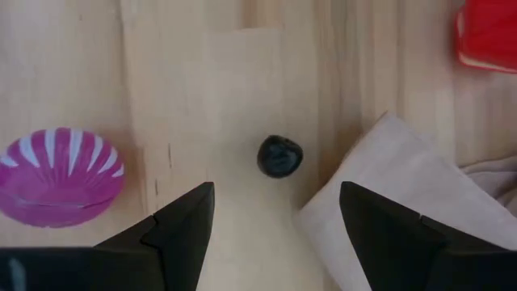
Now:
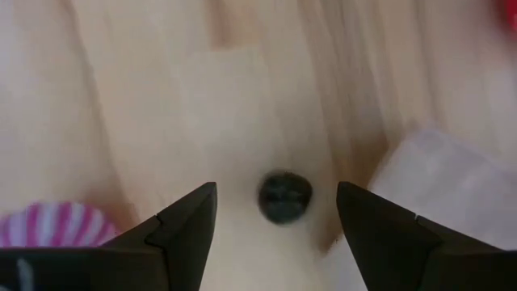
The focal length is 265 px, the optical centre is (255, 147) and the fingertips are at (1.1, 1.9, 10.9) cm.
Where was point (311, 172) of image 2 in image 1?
[301, 140]
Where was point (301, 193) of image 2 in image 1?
[296, 154]
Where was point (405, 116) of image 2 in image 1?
[378, 111]
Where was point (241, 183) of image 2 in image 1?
[243, 142]
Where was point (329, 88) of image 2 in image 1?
[326, 79]
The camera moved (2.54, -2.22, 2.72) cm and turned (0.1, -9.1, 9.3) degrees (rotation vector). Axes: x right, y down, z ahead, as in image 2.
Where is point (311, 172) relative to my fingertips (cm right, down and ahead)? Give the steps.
Same point in image 1: (301, 140)
Lens distortion: small
With the camera's turn undone = (301, 140) rotated by (-0.1, 9.1, -9.3) degrees = (344, 129)
Parallax in y = 129 − 172 = -43 px
Pixels from centre = 129 − 147 = -18 px
Depth = (focal length × move down − pixels from centre × move ahead) / parallax = (265 × (-2.22) − (-18) × 2.72) / (-43) = (-588.3 − (-48.96)) / (-43) = -539.34 / (-43) = 12.5 cm
Right of the camera = (x − centre x) × depth / focal length = (311 − 255) × 12.5 / 265 = 2.6 cm
Down from the camera = (y − centre y) × depth / focal length = (172 − 147) × 12.5 / 265 = 1.2 cm
Offset = (right, down, depth) − fingertips = (2.6, 1.2, 12.5) − (1.1, 1.9, 10.9) = (1.5, -0.7, 1.6) cm
Is that point where the fingertips would close? no
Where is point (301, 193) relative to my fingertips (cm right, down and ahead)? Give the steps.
Same point in image 1: (296, 154)
Lens distortion: small
With the camera's turn undone = (296, 154) rotated by (-0.1, 9.1, -9.3) degrees = (341, 144)
Parallax in y = 144 − 193 = -49 px
Pixels from centre = 144 − 147 = -3 px
Depth = (focal length × move down − pixels from centre × move ahead) / parallax = (265 × (-2.22) − (-3) × 2.72) / (-49) = (-588.3 − (-8.16)) / (-49) = -580.14 / (-49) = 11.8 cm
Right of the camera = (x − centre x) × depth / focal length = (301 − 255) × 11.8 / 265 = 2.0 cm
Down from the camera = (y − centre y) × depth / focal length = (193 − 147) × 11.8 / 265 = 2.0 cm
Offset = (right, down, depth) − fingertips = (2.0, 2.0, 11.8) − (1.1, 1.9, 10.9) = (0.9, 0.1, 0.9) cm
Is that point where the fingertips would close? maybe
